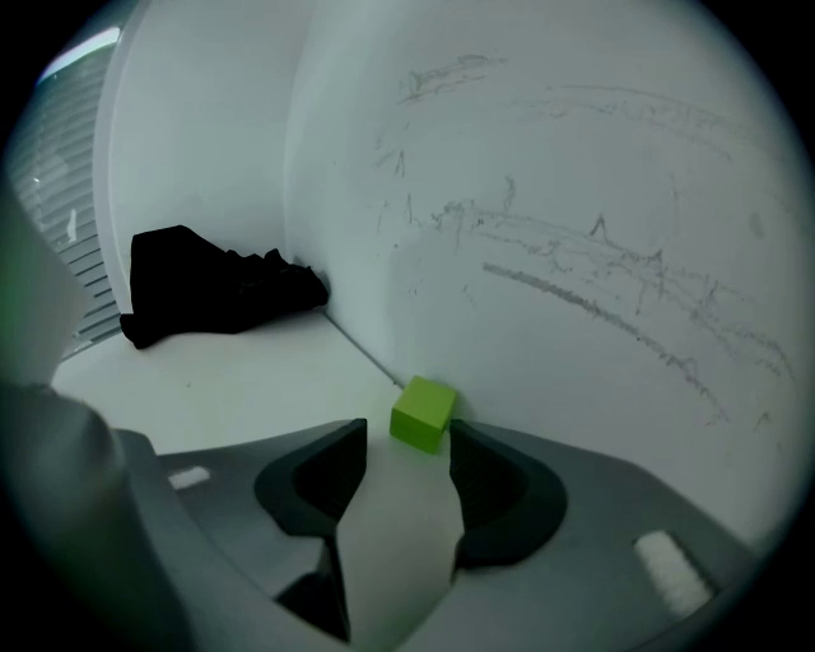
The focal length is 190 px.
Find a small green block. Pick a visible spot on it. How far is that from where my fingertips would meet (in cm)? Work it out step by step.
Where the fingertips would meet: at (395, 416), depth ~ 10.7 cm
Small green block: at (423, 413), depth ~ 9.4 cm
Forward = object depth - fingertip depth = 9.4 - 10.7 = -1.3 cm
Right of the fingertips ~ 1.5 cm
Down from the fingertips ~ -0.8 cm
Straight-line distance = sqrt(forward**2 + right**2 + down**2) = sqrt((-1.3)**2 + 1.5**2 + (-0.8)**2) = 2.1 cm
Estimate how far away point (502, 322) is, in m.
0.08
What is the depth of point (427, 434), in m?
0.09
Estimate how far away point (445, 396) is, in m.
0.10
